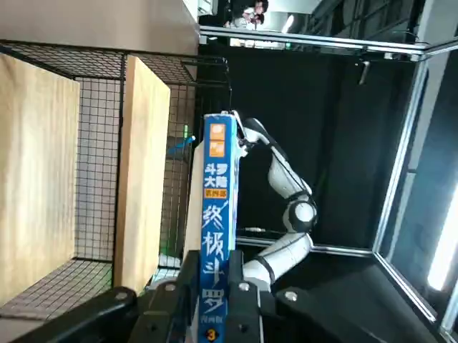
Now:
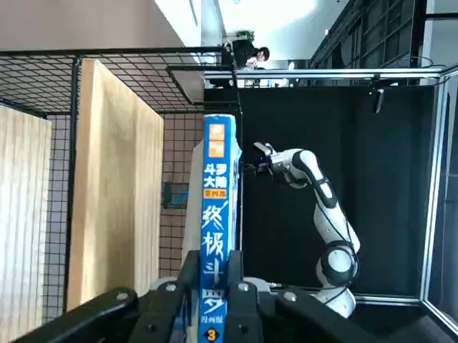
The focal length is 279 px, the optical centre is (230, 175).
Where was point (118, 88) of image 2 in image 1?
[146, 74]
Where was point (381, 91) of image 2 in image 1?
[367, 63]
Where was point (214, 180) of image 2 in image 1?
moved
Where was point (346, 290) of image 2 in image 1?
[306, 235]
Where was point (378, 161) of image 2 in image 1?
[355, 129]
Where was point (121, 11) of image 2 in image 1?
out of view
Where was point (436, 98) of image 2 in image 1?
[416, 74]
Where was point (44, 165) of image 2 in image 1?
[75, 118]
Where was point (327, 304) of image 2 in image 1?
[291, 247]
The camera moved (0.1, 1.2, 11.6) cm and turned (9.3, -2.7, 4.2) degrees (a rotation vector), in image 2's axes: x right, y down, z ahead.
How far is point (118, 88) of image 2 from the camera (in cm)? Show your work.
In image 1: (146, 74)
Lens distortion: small
With the camera's turn undone = (146, 74) rotated by (-9.3, 2.7, -4.2) degrees = (158, 129)
Parallax in y = 129 - 88 = 41 px
Pixels from centre = 129 - 175 = -46 px
Depth = (focal length * move down - pixels from centre * move ahead) / parallax = (279 * 1.2 - (-46) * 11.6) / 41 = (334.8 - (-533.6)) / 41 = 868.4 / 41 = 21.2 cm
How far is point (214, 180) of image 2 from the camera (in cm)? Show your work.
In image 1: it moved, so can't triangulate
Estimated depth ~ 13.7 cm
